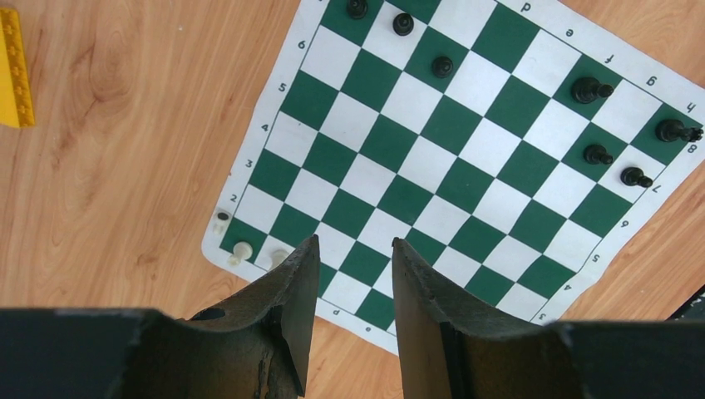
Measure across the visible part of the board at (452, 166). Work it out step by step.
Real size ~ 33.4 cm
Edges: (270, 75), (619, 249)
Size in the image = sqrt((619 - 270)**2 + (249 - 75)**2) = 390 px
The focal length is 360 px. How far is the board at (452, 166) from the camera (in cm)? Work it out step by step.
Distance from the camera = focal length * real size / size in the image = 360 * 33.4 / 390 = 30.8 cm
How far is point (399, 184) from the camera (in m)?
0.312
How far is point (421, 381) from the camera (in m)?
0.082
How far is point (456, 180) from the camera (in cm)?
30.6
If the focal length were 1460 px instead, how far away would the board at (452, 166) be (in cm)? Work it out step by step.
Distance from the camera = focal length * real size / size in the image = 1460 * 33.4 / 390 = 125.0 cm
